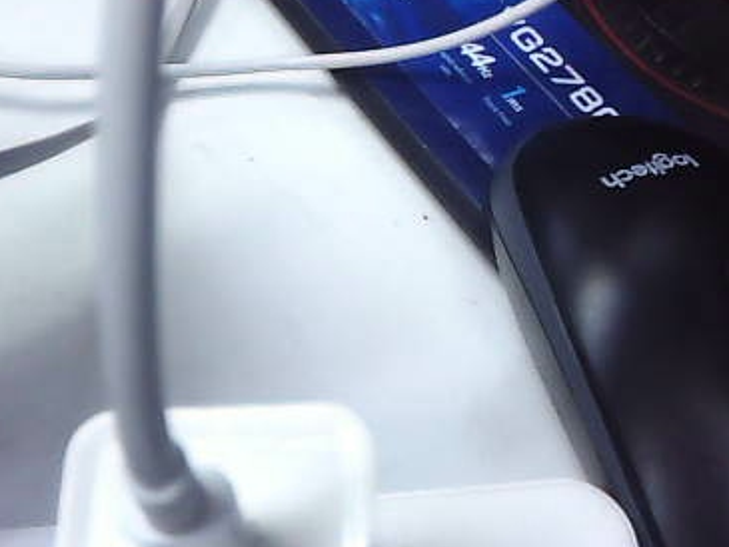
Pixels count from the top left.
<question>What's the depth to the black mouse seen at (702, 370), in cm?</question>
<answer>15.5</answer>
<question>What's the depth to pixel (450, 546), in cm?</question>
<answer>14.3</answer>
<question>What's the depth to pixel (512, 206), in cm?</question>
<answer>17.5</answer>
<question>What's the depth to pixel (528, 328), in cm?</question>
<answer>17.5</answer>
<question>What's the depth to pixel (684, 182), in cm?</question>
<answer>17.1</answer>
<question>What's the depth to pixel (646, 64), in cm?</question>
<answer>21.1</answer>
